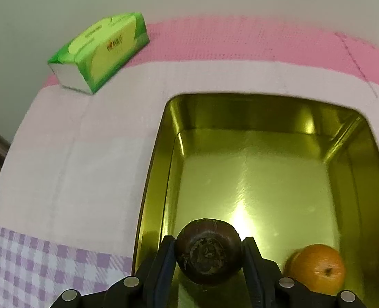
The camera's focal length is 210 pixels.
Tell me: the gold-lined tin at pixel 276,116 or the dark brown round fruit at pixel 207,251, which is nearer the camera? The dark brown round fruit
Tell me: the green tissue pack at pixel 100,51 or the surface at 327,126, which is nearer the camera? The surface at 327,126
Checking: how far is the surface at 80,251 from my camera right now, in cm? About 15.9 centimetres
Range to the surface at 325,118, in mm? About 160 millimetres
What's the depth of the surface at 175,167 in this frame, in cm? About 18.3 centimetres
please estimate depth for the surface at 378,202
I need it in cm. About 11.2 centimetres
